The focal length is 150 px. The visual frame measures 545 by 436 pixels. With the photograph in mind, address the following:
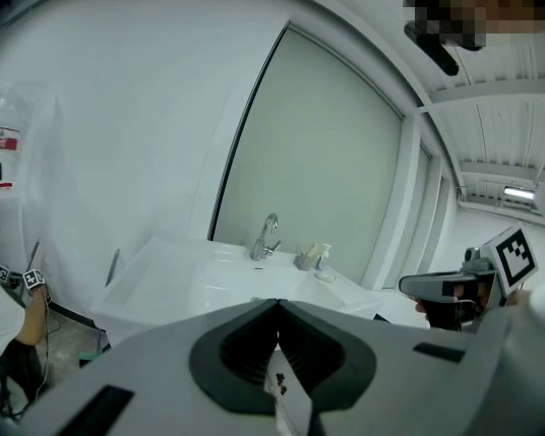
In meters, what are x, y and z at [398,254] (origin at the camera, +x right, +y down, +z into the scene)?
(1.719, 0.482, 1.707)

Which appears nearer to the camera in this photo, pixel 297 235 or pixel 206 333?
pixel 206 333

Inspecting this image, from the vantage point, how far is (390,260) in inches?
54.26

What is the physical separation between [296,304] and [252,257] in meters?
0.708

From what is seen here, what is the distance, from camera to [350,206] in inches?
48.04

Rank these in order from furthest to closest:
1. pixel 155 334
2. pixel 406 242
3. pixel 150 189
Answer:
pixel 406 242
pixel 150 189
pixel 155 334

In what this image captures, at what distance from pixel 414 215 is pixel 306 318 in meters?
2.612

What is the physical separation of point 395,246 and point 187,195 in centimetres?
188.7

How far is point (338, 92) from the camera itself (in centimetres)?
101.9

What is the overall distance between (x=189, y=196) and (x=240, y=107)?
52.5 centimetres

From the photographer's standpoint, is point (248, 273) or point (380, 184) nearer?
point (248, 273)

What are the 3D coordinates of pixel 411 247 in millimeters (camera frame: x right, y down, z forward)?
(2123, 425, 1832)

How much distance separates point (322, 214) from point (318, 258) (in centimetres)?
37.1

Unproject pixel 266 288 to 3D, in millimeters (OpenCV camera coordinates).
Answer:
(-29, 355, 728)

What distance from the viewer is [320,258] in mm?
894

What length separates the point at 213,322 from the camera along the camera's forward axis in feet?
0.228

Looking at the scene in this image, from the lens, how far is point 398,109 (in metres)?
1.277

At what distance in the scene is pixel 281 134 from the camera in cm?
92.3

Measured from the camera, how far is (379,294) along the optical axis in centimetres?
127.7

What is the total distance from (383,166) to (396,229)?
0.657m

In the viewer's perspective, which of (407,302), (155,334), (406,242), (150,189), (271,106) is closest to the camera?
(155,334)

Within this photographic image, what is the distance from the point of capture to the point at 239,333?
2.49 inches

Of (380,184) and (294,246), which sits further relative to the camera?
(380,184)
